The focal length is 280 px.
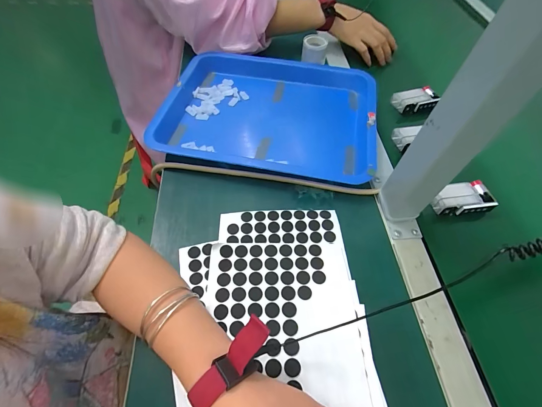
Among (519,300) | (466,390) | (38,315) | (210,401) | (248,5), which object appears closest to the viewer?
(210,401)

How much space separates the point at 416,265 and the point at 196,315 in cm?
25.6

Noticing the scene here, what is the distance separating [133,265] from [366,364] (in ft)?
0.788

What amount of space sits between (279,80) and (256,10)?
12.4cm

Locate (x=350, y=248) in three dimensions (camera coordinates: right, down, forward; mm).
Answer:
(98, 56, 345)

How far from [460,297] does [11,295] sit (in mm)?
845

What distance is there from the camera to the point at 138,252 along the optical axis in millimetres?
288

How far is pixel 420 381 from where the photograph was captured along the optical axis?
26.6cm

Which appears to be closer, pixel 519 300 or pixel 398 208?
pixel 398 208

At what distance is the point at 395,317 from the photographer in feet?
0.947

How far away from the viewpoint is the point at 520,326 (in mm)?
628

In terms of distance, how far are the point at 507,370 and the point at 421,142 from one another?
66.3 cm

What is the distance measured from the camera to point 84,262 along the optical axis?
0.259 meters

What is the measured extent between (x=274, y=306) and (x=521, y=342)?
681 mm

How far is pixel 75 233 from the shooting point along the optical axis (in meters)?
0.254

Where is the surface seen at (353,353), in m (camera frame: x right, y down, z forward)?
(0.076, 0.138, 0.257)

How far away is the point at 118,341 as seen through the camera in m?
0.331

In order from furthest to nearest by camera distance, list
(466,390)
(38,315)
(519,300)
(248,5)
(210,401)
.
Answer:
(519,300) > (248,5) > (466,390) > (38,315) > (210,401)

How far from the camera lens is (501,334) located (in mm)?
643

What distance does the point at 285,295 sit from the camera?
0.953 feet

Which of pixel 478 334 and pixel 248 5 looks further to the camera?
pixel 478 334

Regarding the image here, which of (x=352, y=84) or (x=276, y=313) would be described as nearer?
(x=276, y=313)

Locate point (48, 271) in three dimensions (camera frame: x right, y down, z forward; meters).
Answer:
(-0.190, 0.058, 0.238)
